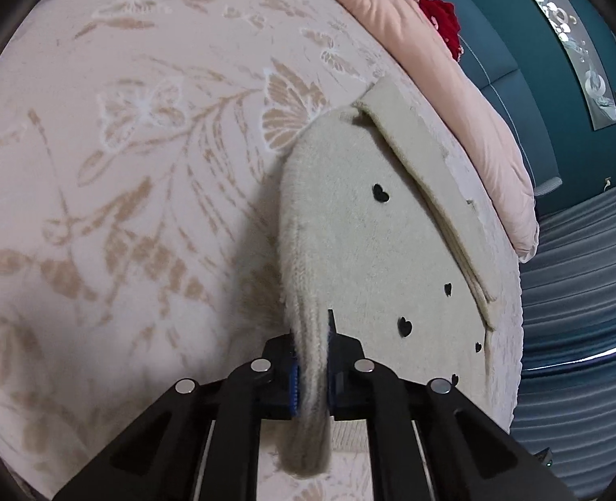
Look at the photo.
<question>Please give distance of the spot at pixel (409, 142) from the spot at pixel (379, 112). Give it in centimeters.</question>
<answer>6.2 cm.</answer>
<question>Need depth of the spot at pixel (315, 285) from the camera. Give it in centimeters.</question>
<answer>11.8 cm.</answer>
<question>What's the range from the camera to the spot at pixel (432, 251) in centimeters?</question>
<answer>27.9 cm.</answer>
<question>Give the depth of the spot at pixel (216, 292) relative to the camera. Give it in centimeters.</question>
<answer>12.4 cm.</answer>
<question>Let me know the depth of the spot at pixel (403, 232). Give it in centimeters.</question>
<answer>24.3 cm.</answer>
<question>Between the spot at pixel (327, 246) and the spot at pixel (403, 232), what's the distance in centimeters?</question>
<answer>11.1 cm.</answer>
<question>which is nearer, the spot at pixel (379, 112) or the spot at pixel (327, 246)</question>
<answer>The spot at pixel (327, 246).</answer>
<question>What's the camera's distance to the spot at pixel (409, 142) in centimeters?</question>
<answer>29.6 cm.</answer>
